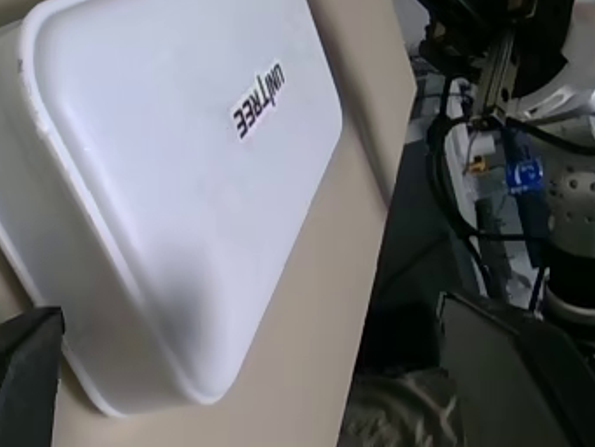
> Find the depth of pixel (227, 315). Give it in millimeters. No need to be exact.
around 171 millimeters
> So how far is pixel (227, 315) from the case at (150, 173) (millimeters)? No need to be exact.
around 43 millimeters
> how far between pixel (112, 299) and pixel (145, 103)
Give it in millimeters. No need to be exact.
around 46 millimeters
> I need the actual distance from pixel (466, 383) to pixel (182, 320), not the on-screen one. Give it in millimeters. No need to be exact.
around 62 millimeters
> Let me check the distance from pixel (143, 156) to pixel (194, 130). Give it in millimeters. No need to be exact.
around 30 millimeters
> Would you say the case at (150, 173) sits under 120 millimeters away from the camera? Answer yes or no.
no
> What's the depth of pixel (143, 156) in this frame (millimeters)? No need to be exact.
around 149 millimeters
